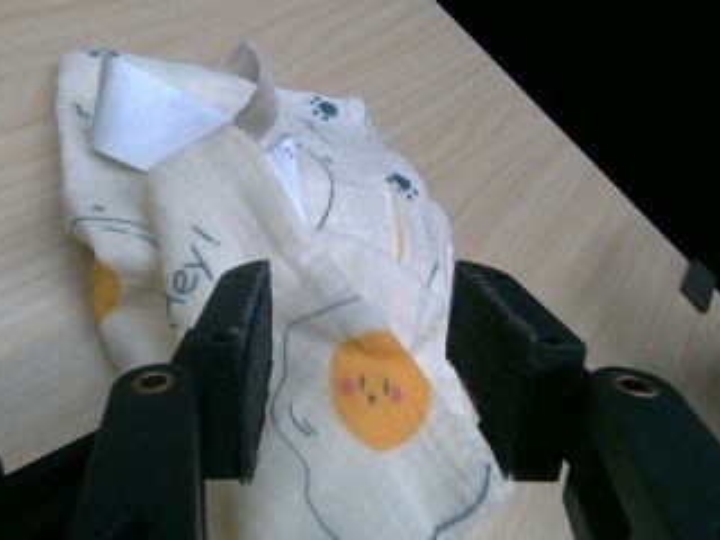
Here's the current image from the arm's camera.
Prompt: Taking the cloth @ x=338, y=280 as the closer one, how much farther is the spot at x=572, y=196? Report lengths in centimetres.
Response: 17.6 centimeters

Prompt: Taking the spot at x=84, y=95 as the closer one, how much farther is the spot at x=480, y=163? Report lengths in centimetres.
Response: 13.0 centimeters

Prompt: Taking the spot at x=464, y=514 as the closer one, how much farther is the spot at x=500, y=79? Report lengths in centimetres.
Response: 21.2 centimeters

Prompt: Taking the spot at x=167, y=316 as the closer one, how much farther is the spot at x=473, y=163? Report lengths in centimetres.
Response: 15.5 centimeters

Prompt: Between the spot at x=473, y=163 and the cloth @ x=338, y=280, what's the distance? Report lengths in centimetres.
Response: 17.3 centimeters

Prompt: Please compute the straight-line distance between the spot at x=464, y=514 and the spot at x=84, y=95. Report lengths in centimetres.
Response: 19.0 centimeters

